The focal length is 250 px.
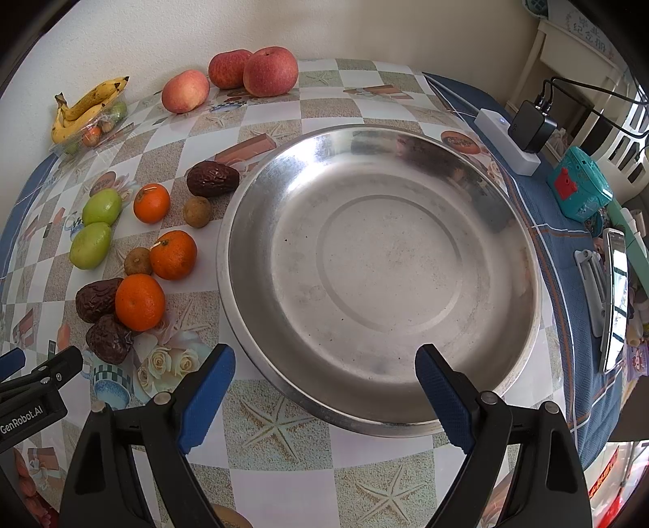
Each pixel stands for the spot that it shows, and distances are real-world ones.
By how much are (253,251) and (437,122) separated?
25.3 centimetres

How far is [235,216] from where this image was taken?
0.144m

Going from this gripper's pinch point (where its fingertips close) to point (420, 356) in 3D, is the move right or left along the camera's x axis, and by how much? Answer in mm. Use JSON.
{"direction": "right", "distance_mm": 42}

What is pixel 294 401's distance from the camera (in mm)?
106

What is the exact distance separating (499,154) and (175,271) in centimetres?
37.8

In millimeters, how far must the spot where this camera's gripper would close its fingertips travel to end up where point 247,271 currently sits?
63

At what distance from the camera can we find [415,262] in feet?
0.559

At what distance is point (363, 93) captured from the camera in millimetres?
269

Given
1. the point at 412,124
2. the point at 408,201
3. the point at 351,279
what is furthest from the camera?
the point at 412,124

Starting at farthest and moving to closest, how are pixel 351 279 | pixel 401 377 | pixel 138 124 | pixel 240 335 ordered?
1. pixel 138 124
2. pixel 351 279
3. pixel 401 377
4. pixel 240 335

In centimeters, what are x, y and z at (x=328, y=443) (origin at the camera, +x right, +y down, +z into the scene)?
(0.3, 9.6, 12.4)

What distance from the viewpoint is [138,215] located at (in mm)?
161

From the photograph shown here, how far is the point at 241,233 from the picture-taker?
14.7 cm

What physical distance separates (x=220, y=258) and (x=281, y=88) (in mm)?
252

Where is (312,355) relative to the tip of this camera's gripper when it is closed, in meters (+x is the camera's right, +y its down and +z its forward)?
(-0.008, 0.008, 0.012)

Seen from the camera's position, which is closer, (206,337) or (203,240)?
(206,337)

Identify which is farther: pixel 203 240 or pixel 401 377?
pixel 203 240

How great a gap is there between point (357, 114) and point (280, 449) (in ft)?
0.993

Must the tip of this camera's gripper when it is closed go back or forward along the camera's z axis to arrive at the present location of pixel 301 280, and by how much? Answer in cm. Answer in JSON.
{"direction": "forward", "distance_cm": 3.3}

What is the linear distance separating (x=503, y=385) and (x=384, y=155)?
197 mm

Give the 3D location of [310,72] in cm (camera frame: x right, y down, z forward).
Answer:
(-2.1, -32.2, 29.0)

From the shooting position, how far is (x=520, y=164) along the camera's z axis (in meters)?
0.215

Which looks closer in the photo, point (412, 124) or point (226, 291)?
point (226, 291)

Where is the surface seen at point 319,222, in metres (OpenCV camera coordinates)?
(-0.003, -0.042, 0.180)

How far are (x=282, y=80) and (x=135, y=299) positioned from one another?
0.936 feet

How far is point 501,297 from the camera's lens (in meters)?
0.153

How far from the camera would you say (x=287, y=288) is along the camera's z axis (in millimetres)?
160
